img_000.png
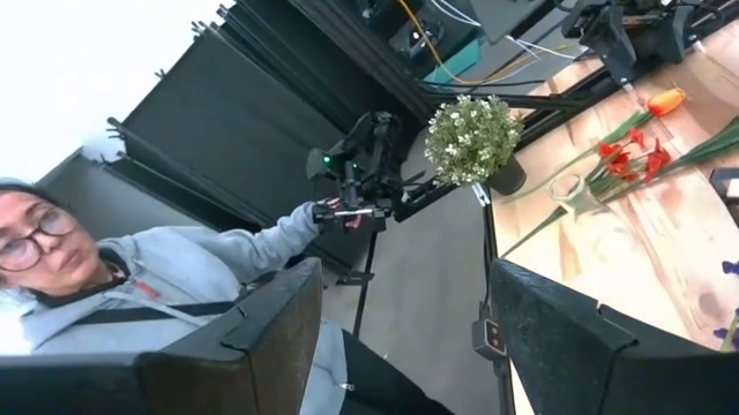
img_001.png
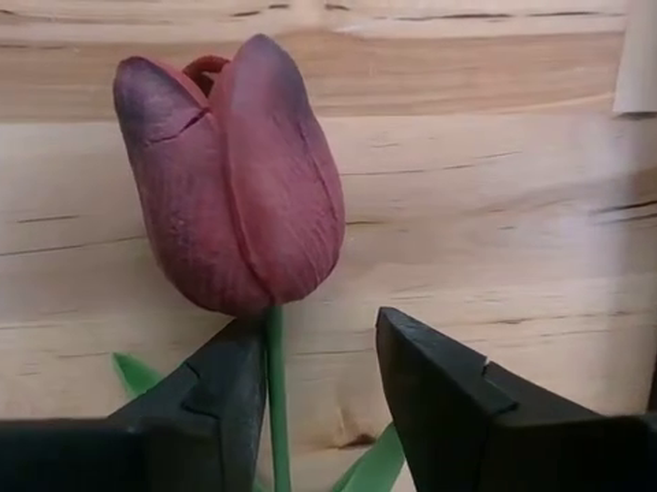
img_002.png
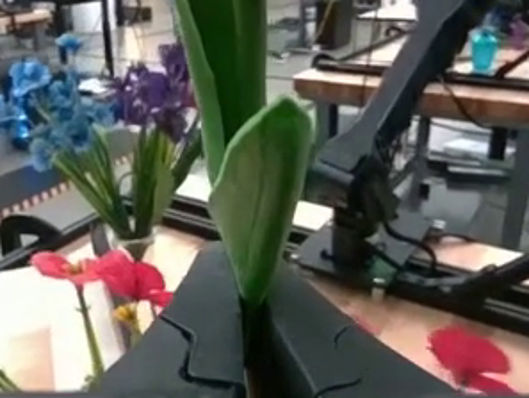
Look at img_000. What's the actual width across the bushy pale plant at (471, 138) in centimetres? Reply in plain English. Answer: About 16.4 cm, judging by the image.
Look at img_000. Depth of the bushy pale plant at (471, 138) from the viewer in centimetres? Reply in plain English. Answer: 64.4 cm from the camera.
